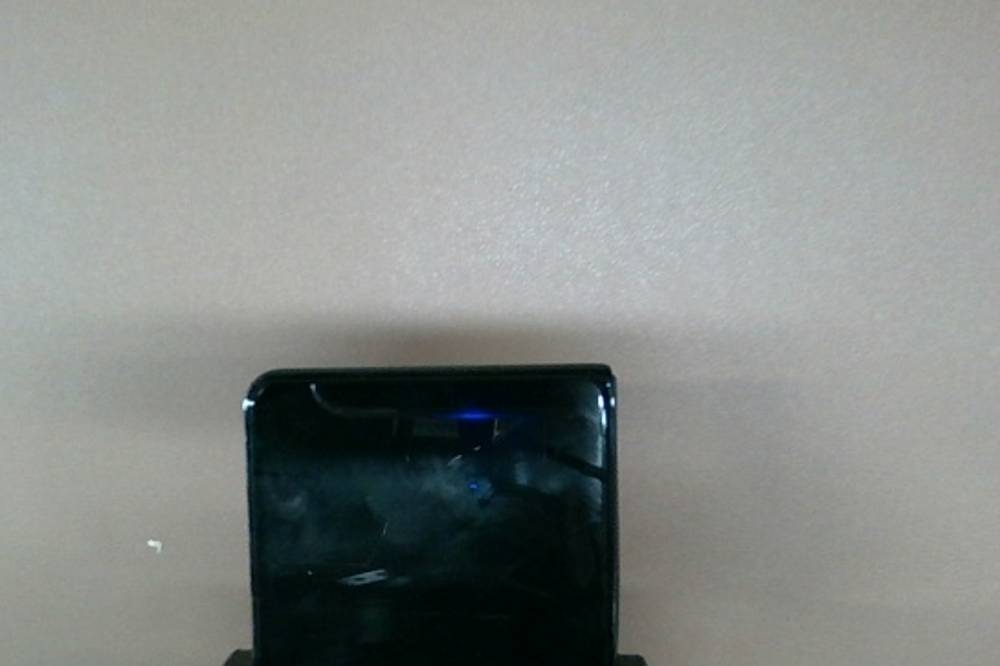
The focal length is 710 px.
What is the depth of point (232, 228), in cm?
18.9
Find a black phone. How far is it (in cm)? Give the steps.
Pixel: (433, 505)
Edges: (254, 610), (615, 603)
Span in pixels = sqrt((615 - 254)**2 + (610 - 603)**2) = 361 px
True span ~ 6.7 cm
Distance = focal length * true span / span in pixels = 710 * 6.7 / 361 = 13.2 cm
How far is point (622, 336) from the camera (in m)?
0.19
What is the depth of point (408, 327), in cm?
19.1
